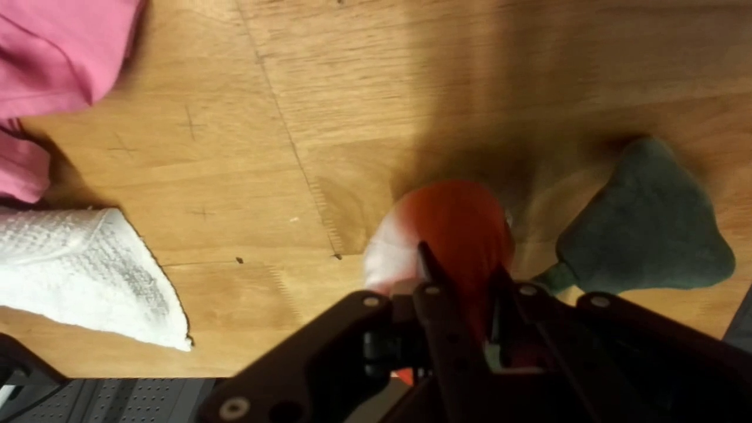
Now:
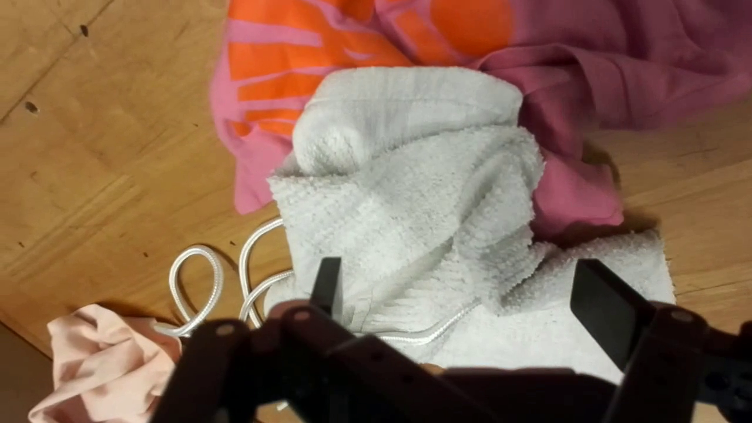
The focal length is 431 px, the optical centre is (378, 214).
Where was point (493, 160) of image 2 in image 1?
out of view
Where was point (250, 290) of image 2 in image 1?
out of view
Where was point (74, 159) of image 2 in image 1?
out of view
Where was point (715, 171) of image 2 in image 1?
[145, 169]
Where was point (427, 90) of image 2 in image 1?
out of view
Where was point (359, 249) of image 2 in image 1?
out of view
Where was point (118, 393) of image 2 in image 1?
out of view
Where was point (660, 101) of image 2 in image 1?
out of view
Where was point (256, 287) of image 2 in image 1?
out of view
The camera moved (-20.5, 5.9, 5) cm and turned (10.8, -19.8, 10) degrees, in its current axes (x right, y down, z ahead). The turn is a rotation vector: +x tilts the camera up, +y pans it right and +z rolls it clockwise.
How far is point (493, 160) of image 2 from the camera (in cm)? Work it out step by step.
Match in image 1: out of view, so can't triangulate
Depth by eye ~ 18.5 cm
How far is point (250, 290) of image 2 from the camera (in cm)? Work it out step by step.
Match in image 1: out of view, so can't triangulate
Depth by eye ~ 35.3 cm
